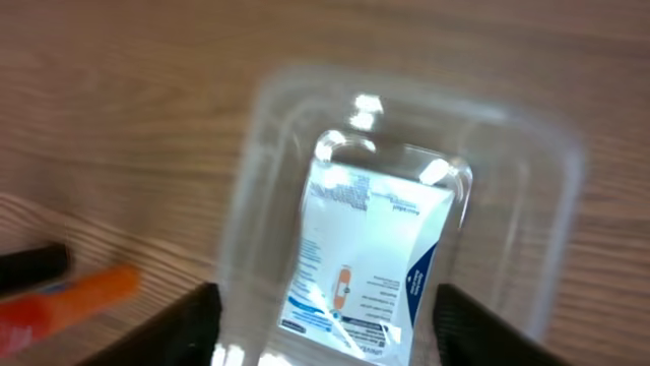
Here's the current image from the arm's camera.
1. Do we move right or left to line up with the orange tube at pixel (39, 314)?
left
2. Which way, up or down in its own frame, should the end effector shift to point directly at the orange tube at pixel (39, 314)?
down
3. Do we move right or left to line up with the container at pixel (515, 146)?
right
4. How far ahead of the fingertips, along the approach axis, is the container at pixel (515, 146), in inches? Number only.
5.3
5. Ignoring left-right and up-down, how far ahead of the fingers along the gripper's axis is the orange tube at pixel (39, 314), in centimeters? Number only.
6.5
